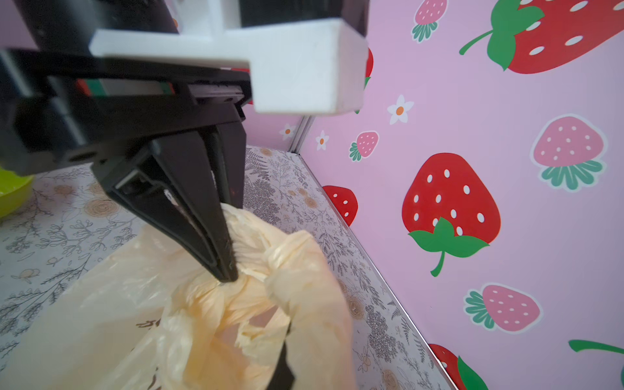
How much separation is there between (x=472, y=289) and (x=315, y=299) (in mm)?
437

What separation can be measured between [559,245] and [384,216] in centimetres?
28.1

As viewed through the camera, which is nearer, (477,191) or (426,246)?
(477,191)

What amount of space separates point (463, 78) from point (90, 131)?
1.761 feet

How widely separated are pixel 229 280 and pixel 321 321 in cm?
7.4

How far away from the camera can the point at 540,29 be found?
0.338 m

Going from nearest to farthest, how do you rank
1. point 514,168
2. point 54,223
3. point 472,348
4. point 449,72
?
point 54,223 < point 514,168 < point 472,348 < point 449,72

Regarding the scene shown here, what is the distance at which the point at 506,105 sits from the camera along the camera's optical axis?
366mm

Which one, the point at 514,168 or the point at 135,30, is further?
the point at 514,168

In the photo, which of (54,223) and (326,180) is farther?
(326,180)

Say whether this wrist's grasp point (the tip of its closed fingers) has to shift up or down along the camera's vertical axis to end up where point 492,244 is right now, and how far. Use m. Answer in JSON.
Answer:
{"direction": "down", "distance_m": 0.037}

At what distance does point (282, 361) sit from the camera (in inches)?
2.47

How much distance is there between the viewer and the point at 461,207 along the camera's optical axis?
41.0 cm

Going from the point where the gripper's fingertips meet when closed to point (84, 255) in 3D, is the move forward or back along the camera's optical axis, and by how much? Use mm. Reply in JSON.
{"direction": "forward", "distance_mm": 178}

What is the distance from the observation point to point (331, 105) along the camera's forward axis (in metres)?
0.058

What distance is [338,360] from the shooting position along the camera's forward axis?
0.207ft

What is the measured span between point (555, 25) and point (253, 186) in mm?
586

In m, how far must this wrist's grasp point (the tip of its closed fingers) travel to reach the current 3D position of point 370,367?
0.325

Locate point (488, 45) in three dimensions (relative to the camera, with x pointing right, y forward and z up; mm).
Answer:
(321, 388, 240)

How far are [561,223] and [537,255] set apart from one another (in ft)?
0.172

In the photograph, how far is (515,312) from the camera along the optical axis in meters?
0.342

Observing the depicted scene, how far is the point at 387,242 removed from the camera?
20.43 inches

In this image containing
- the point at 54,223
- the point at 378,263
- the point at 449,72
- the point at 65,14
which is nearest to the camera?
the point at 65,14

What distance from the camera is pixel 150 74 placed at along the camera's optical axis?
0.084m

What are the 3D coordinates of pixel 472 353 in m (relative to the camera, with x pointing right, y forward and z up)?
(0.287, 0.380, -0.267)

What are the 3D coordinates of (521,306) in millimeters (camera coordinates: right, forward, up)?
(330, 337, -170)

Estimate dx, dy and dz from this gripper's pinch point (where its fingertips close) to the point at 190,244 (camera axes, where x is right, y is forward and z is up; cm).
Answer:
(-6.5, 2.7, 2.2)
